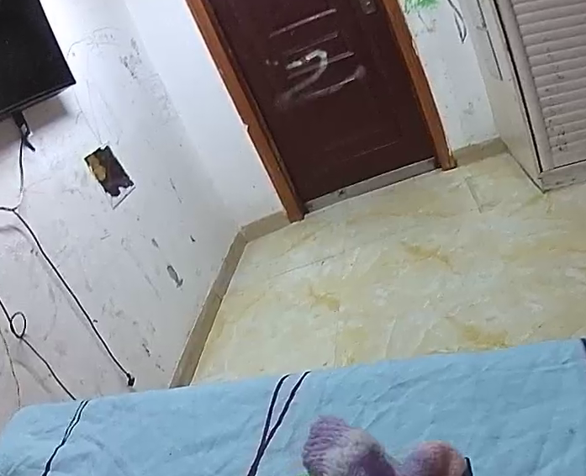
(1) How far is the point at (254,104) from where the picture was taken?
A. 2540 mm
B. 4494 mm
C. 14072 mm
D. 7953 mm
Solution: A.
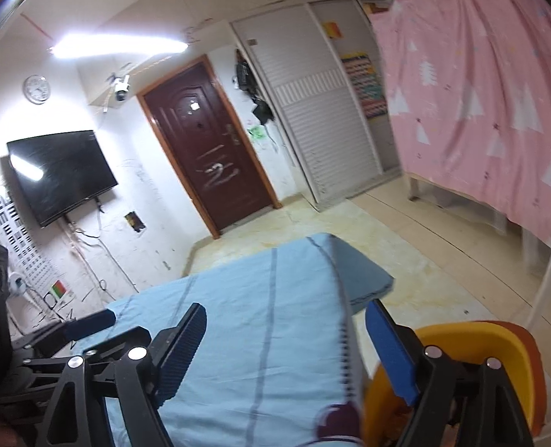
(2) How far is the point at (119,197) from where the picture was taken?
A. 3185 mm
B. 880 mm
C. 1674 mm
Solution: C.
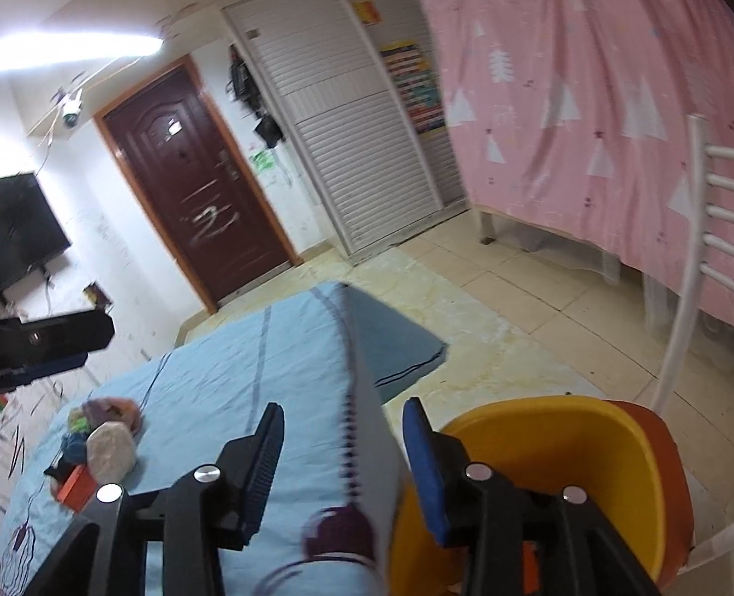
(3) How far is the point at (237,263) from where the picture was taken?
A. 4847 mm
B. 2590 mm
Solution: B.
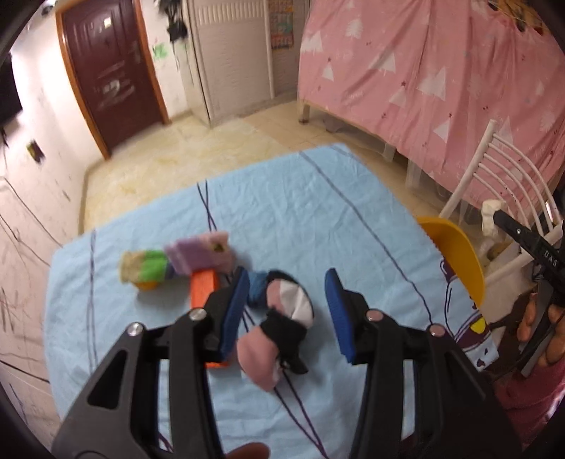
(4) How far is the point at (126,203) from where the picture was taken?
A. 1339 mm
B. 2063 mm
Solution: A.
